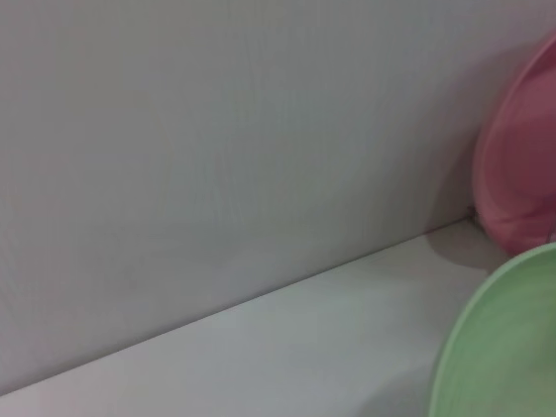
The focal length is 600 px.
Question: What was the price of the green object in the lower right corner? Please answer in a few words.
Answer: The photo cannot show that.

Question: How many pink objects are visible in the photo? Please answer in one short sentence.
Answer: There is one pink object visible.

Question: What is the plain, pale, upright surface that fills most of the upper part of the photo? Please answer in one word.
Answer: Wall

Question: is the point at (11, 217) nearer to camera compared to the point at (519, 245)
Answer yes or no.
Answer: yes

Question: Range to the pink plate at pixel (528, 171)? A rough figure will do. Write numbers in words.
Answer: eighteen inches

